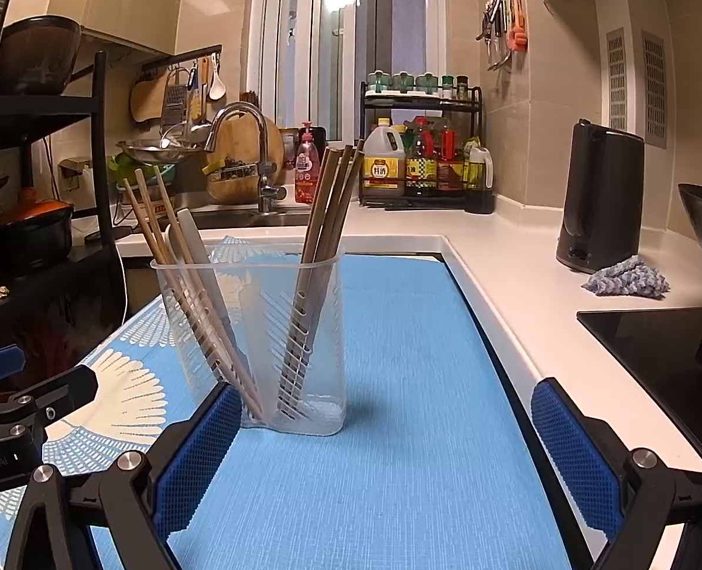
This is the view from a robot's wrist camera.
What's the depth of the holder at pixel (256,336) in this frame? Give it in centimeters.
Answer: It's about 26.1 cm away.
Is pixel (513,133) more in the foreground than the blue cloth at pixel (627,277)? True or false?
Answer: false
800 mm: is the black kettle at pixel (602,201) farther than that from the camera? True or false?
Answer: false
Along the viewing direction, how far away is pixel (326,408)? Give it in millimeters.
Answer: 280 mm or so.
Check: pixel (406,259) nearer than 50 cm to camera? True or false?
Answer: false
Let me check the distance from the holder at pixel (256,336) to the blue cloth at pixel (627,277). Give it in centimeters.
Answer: Close to 48.7 cm.
